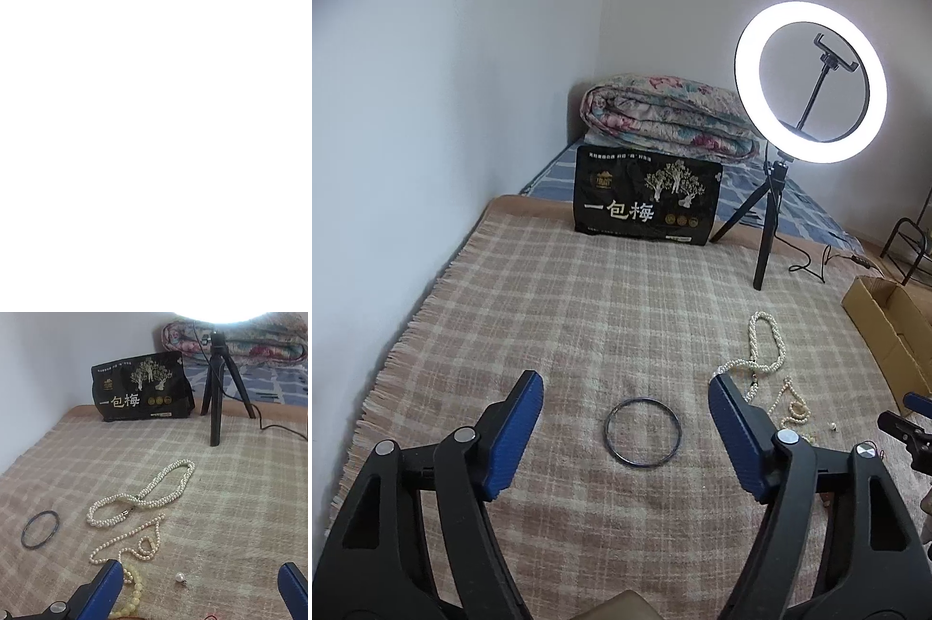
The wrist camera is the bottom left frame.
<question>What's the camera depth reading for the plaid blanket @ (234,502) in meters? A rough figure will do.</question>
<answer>0.25</answer>
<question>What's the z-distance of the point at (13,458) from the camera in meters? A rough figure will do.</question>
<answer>0.52</answer>
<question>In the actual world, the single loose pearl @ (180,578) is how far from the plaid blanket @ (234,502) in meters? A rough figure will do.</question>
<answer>0.11</answer>
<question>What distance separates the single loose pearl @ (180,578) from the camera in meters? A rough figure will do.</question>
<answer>0.19</answer>
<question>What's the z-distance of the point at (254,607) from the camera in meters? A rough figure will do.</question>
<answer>0.15</answer>
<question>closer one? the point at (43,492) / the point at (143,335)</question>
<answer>point at (43,492)</answer>
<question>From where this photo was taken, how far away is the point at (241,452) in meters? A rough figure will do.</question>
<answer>0.33</answer>
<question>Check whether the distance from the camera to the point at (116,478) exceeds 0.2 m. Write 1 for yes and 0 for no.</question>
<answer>1</answer>
